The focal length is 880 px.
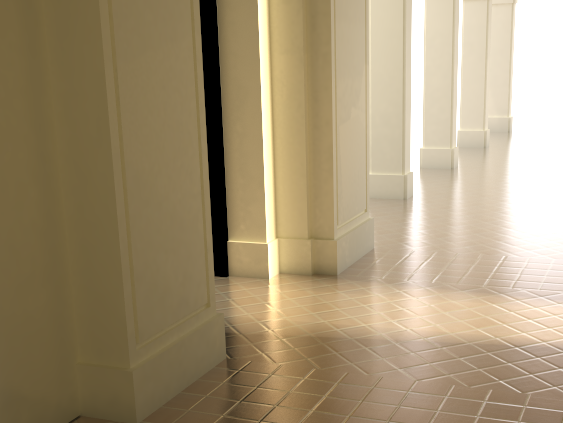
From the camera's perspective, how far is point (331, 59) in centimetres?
1008

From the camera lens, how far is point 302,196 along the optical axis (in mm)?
10410

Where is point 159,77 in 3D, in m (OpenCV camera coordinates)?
(-0.91, -0.99, 6.65)

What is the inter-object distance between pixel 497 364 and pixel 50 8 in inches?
178

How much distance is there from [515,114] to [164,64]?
1048 inches

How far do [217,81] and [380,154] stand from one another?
5.90m

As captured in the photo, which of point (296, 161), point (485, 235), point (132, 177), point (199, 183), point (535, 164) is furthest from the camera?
point (535, 164)

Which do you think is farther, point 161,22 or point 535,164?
point 535,164

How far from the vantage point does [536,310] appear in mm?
8852

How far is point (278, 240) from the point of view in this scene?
10596mm

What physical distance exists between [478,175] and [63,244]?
1281cm

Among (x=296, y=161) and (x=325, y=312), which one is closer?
(x=325, y=312)

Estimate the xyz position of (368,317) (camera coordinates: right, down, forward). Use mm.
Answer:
(882, 1075, 8805)

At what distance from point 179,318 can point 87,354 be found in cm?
85

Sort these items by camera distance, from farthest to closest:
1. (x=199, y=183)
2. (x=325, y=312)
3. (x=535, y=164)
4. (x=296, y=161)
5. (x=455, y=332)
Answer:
(x=535, y=164)
(x=296, y=161)
(x=325, y=312)
(x=455, y=332)
(x=199, y=183)

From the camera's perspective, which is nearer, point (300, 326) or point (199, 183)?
point (199, 183)

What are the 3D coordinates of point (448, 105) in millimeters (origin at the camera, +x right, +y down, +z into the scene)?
(3515, -2206, 18701)

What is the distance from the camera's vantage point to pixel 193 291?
725 cm

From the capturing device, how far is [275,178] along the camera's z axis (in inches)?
413

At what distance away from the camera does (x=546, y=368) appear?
7258mm

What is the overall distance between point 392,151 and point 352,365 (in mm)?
8350

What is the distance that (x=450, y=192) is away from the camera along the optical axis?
15971 millimetres

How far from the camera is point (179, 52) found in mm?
6912
